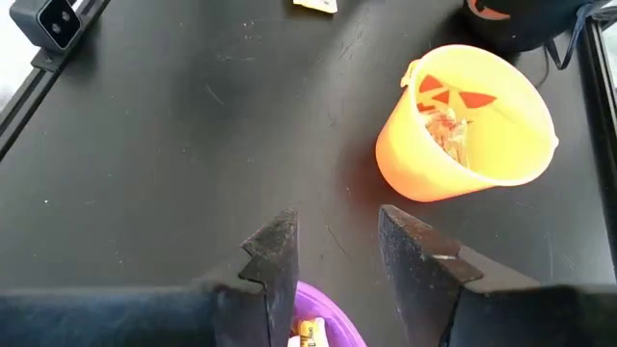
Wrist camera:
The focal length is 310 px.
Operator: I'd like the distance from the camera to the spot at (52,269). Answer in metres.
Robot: Roughly 0.261 metres.
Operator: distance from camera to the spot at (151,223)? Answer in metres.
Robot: About 0.291 metres.
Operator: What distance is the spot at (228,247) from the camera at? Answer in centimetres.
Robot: The depth is 29.9 centimetres.
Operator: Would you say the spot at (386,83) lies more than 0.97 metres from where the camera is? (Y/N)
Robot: N
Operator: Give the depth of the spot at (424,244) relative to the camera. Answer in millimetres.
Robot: 76 millimetres from the camera.
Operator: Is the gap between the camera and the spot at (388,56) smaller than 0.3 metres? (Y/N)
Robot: N
